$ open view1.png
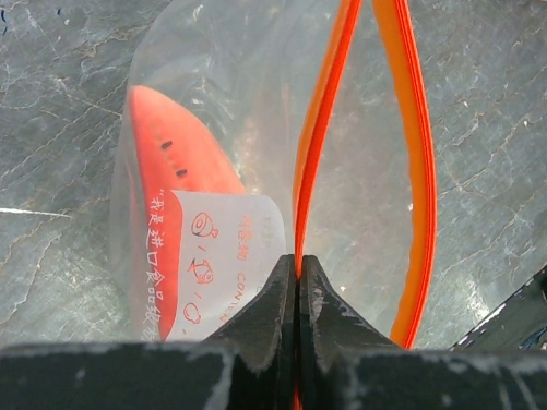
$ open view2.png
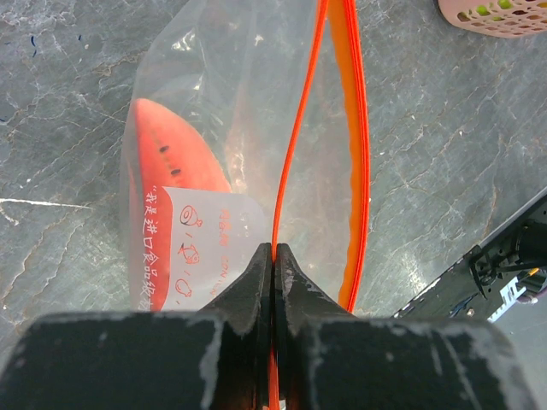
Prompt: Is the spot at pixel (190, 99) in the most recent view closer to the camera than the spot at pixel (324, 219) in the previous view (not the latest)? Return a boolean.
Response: true

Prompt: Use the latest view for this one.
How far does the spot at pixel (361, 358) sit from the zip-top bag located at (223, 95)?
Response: ~30.1 centimeters

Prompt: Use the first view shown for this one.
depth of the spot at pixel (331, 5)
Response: ~33.9 centimeters

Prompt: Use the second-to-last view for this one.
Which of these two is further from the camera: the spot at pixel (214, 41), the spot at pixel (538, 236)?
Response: the spot at pixel (538, 236)

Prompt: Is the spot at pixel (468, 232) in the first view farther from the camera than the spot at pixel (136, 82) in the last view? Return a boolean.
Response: true

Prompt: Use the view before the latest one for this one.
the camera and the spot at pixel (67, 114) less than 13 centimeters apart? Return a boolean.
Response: false

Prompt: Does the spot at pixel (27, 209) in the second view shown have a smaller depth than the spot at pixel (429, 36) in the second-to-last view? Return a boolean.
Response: true

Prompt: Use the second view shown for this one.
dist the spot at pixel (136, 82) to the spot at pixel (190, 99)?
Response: ~4.4 centimeters

